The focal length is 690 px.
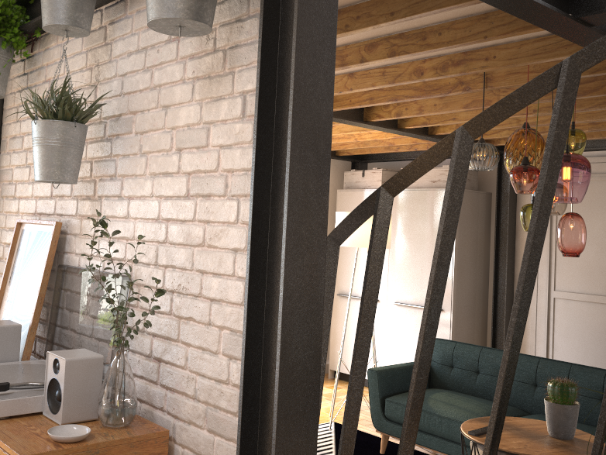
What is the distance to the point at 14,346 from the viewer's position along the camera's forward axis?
8.17ft

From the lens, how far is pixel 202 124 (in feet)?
6.51

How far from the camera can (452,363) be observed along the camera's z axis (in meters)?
5.20

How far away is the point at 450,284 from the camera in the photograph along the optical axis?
248 inches

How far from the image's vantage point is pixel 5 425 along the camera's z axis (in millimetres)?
1922

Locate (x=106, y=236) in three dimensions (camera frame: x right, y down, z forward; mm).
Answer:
(-596, 26, 2061)

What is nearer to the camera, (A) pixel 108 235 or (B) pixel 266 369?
(B) pixel 266 369

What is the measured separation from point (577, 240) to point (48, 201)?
260 centimetres

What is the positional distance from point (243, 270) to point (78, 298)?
0.95 meters

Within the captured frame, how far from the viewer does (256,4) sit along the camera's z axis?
182 centimetres

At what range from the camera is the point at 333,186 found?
7.64 m

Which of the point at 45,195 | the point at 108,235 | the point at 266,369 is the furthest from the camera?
the point at 45,195

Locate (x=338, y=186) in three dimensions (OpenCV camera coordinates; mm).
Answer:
(392, -462, 7695)

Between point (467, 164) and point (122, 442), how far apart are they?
3.85 ft

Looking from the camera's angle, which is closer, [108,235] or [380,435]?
[108,235]

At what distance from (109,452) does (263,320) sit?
594 millimetres

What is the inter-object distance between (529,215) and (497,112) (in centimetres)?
220

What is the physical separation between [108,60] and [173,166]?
64cm

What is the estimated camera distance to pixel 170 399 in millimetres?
2041

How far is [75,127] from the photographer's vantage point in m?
2.25

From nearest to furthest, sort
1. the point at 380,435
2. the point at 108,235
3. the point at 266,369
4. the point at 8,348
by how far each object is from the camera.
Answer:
the point at 266,369
the point at 108,235
the point at 8,348
the point at 380,435

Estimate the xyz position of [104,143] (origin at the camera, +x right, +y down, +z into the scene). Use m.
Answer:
(-0.72, -0.30, 2.43)
